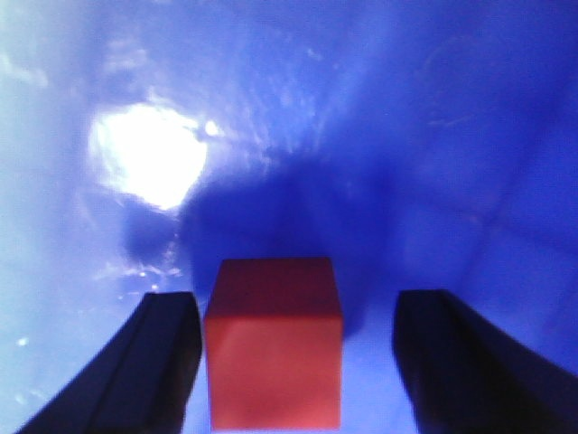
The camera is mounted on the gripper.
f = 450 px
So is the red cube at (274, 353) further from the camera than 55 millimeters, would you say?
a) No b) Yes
b
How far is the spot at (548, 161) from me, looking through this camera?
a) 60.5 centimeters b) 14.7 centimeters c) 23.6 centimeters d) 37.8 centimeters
b
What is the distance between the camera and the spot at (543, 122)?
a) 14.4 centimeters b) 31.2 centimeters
a
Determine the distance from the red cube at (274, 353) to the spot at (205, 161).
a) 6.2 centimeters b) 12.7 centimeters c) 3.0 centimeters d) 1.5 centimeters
a
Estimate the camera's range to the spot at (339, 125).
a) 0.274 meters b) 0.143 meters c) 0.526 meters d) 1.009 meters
b
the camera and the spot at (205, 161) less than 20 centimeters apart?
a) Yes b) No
a
